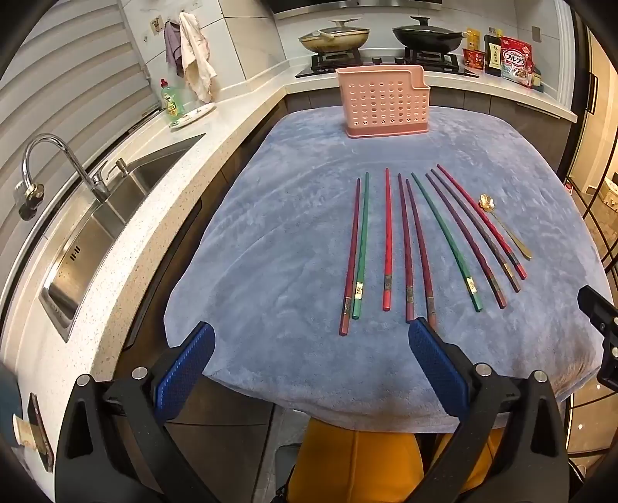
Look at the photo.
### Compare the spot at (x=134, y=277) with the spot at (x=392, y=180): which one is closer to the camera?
spot at (x=134, y=277)

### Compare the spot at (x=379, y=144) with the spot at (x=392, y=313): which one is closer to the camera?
spot at (x=392, y=313)

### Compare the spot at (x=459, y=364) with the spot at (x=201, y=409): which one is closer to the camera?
spot at (x=459, y=364)

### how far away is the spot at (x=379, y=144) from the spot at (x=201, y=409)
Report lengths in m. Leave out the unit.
0.652

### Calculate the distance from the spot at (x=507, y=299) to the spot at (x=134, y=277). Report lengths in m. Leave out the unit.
0.478

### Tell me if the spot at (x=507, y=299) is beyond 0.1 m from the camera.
Yes.

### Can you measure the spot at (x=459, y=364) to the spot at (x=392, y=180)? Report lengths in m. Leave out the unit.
0.327

